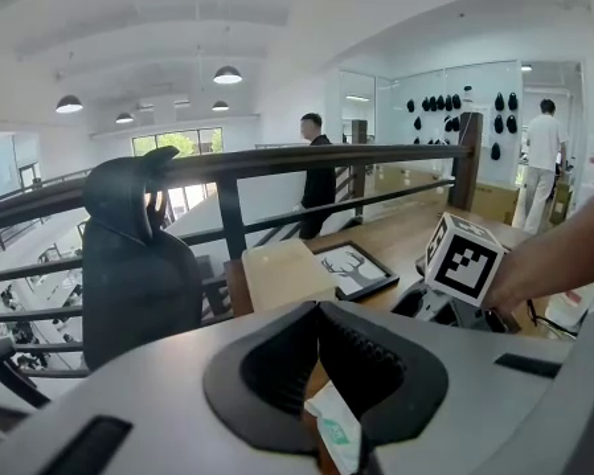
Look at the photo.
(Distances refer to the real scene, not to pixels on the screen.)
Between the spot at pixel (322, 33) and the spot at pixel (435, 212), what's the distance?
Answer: Approximately 2.96 meters.
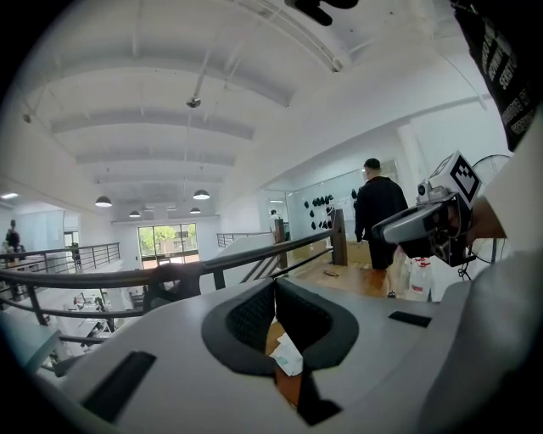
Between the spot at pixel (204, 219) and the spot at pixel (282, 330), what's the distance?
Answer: Approximately 6.05 meters.
